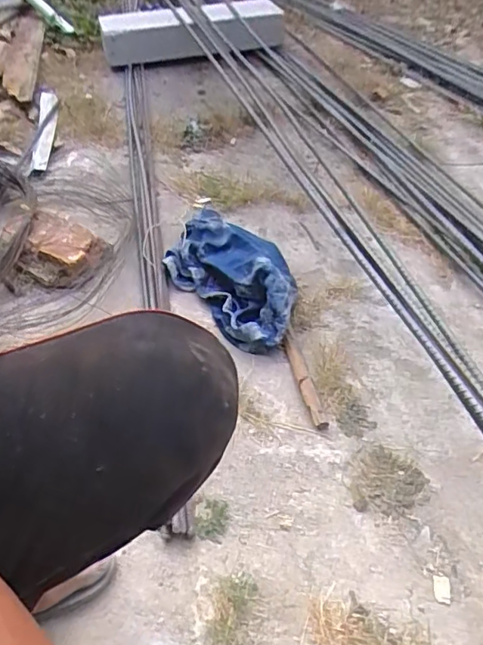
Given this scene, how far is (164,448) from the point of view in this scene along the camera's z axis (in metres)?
0.31

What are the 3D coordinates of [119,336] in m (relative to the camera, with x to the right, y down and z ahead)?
(-0.076, 0.009, 0.333)

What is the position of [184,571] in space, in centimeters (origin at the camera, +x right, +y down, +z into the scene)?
(-6.4, 27.6, 58.5)

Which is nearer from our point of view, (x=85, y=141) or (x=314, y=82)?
(x=85, y=141)

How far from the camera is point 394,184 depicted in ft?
4.03

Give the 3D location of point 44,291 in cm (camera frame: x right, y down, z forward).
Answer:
(-36.0, -5.6, 97.8)

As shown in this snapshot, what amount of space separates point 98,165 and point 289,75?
3.023 feet

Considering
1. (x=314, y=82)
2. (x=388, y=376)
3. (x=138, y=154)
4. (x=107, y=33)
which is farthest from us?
(x=107, y=33)

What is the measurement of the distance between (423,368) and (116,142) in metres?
1.11

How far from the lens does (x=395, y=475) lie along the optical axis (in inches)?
26.79

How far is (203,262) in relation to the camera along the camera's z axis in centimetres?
96.3

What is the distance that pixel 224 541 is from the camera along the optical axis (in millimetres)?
610

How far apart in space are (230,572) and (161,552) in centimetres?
8.5

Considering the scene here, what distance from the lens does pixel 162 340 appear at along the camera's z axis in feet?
1.08

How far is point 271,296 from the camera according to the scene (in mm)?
848

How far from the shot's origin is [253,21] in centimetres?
204.1

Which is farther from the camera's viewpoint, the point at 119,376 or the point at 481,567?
the point at 481,567

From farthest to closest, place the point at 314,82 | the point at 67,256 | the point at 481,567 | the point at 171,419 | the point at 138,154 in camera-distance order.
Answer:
1. the point at 314,82
2. the point at 138,154
3. the point at 67,256
4. the point at 481,567
5. the point at 171,419

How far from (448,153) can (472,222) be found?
0.32 metres

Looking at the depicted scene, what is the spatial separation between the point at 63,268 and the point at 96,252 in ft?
0.25

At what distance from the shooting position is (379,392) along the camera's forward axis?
0.79 meters

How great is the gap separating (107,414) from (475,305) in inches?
31.28

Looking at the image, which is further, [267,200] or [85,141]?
[85,141]
